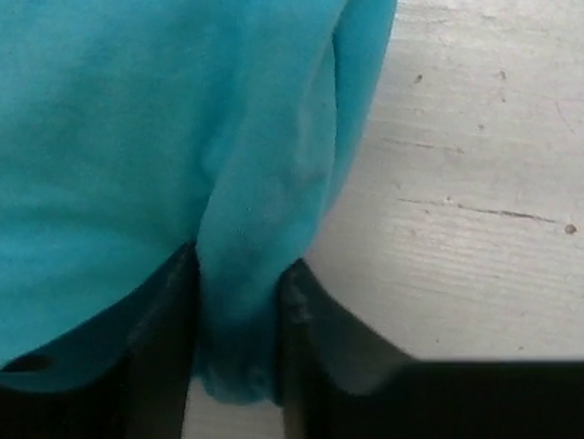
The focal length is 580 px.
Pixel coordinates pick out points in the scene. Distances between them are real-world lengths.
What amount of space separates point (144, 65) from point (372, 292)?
8.0 centimetres

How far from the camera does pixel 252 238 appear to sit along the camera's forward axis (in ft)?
0.44

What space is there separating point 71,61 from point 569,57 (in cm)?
11.5

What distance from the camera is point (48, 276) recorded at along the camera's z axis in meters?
0.15

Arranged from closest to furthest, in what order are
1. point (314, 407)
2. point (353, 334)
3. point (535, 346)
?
point (314, 407) < point (353, 334) < point (535, 346)

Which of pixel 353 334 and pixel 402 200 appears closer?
pixel 353 334

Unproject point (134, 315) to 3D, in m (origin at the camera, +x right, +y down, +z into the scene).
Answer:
(-0.027, 0.016, 0.097)

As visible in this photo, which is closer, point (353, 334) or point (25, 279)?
point (353, 334)

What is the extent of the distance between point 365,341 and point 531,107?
0.262 feet

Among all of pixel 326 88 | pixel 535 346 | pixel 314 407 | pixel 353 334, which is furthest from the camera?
pixel 535 346

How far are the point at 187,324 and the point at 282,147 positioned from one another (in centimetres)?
4.4

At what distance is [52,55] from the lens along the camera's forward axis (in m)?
0.13

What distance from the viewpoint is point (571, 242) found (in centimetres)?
14.5

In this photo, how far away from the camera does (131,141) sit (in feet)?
0.45

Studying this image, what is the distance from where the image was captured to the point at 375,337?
0.303 feet

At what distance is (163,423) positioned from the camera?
9.6cm

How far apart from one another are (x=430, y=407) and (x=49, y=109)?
0.12 meters

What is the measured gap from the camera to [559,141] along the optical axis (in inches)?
5.47

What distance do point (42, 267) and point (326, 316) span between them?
0.275 feet

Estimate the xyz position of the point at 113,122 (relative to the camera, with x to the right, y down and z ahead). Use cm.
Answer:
(-4.3, -2.3, 13.6)

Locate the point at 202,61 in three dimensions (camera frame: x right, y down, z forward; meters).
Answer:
(-0.021, -0.036, 0.132)

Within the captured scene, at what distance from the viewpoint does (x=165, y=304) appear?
0.338 feet

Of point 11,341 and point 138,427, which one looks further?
point 11,341
